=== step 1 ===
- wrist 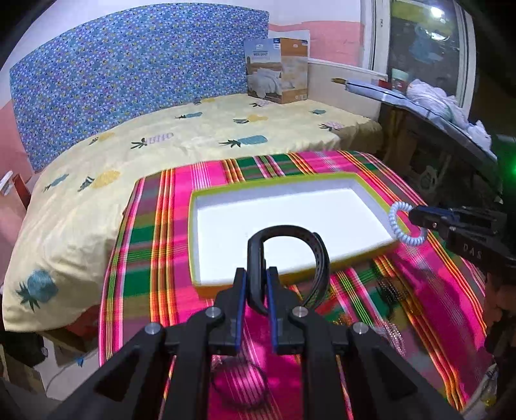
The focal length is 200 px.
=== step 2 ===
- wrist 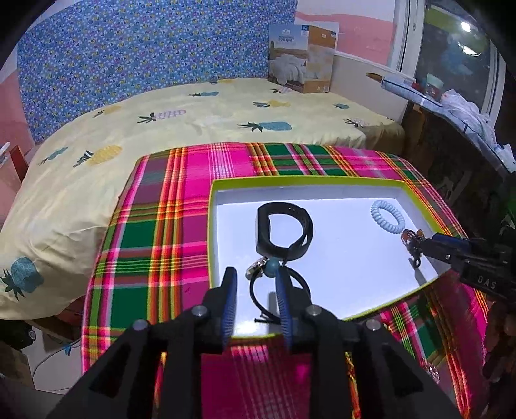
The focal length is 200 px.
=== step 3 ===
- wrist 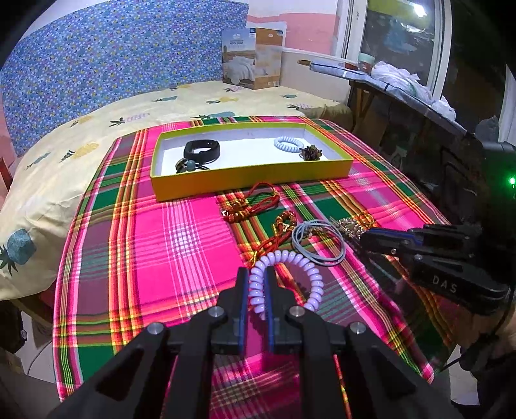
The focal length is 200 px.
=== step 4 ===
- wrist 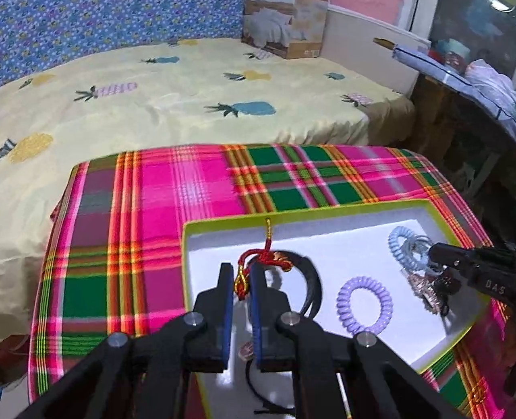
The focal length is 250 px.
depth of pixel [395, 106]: 85.3cm.
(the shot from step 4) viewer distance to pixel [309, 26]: 104.6cm.
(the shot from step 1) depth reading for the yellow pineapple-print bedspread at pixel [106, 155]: 64.3cm.
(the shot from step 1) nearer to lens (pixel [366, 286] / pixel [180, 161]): Pixel [366, 286].
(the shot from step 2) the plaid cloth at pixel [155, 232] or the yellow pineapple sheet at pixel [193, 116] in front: The plaid cloth.
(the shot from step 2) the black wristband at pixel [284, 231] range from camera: 19.7cm.
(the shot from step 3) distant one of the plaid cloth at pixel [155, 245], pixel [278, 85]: Pixel [278, 85].
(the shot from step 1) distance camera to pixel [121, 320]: 15.8cm.
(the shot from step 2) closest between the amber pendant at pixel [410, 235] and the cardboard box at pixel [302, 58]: The amber pendant.
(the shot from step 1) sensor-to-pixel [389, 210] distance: 17.4cm.
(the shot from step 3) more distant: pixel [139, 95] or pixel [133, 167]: Pixel [139, 95].
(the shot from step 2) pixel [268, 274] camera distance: 15.9cm.
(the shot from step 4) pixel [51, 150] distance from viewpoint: 34.4cm.
